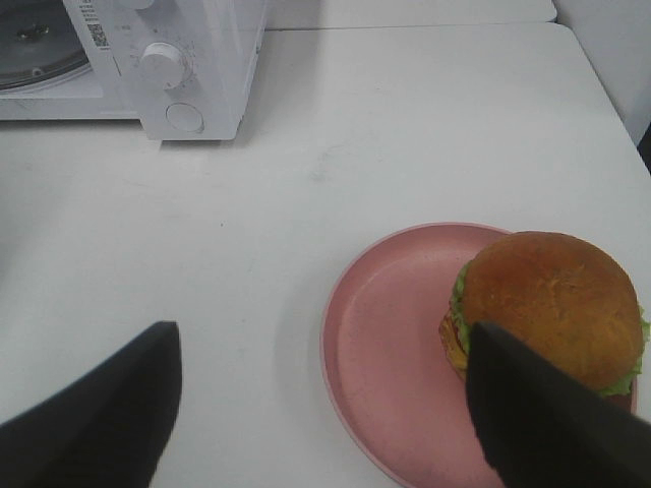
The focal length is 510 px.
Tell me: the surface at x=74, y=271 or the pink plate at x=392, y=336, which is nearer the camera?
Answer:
The pink plate at x=392, y=336
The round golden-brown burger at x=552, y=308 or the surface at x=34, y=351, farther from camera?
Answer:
The surface at x=34, y=351
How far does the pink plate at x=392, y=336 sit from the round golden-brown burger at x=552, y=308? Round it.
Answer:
5 inches
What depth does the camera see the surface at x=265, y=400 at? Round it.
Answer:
14 inches
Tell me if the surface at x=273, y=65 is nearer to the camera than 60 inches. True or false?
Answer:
True
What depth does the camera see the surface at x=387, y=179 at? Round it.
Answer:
20 inches
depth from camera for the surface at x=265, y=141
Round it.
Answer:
21 inches
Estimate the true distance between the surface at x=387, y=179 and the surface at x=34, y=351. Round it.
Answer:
13 inches
